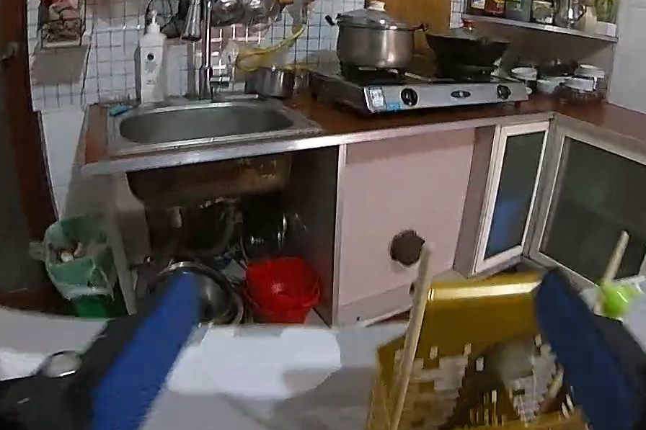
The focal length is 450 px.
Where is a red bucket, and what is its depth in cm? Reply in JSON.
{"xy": [285, 286], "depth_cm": 130.2}
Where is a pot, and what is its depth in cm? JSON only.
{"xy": [375, 41], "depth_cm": 129.0}
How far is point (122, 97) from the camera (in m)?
1.280
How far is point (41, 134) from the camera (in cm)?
116.0
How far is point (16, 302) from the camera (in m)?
1.201
